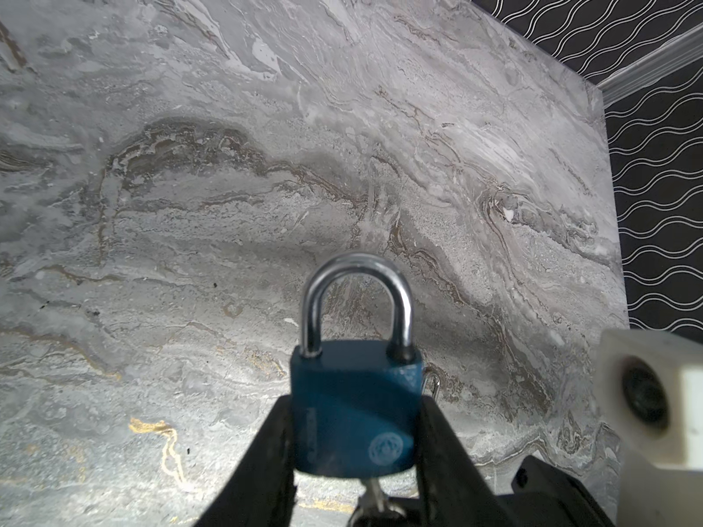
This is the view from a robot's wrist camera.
Of pixel [52, 53] and the blue padlock located at [347, 396], the one nearer the lens is the blue padlock located at [347, 396].
The depth of pixel [598, 483] is 16.3 in.
Pixel [136, 152] has a depth from the camera of 9.2 in.
Relative to the camera, pixel [59, 171] sits at a depth of 8.4 in.
In camera coordinates, pixel [505, 315] has a depth of 15.1 in.
The segment joining the blue padlock located at [347, 396] and pixel [399, 406] has a length of 0.6 in.
